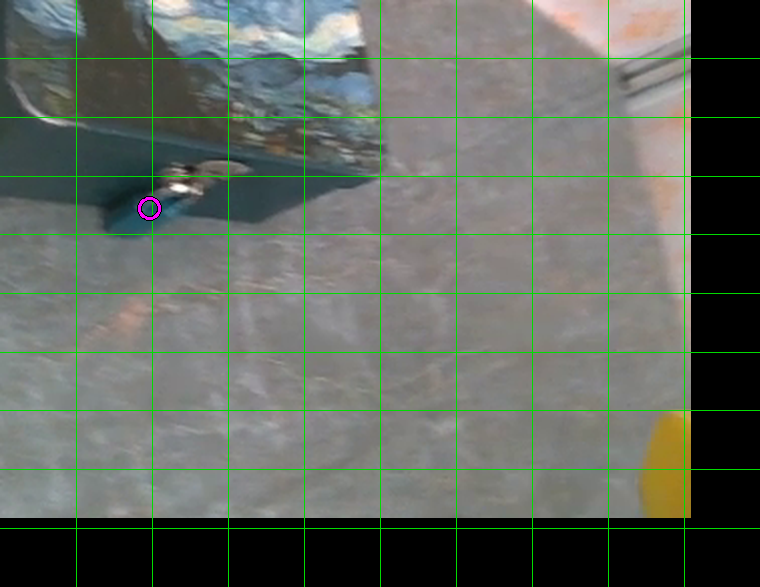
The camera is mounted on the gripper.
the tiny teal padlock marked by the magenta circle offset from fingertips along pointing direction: 19.7 centimetres.
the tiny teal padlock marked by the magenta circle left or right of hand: Left.
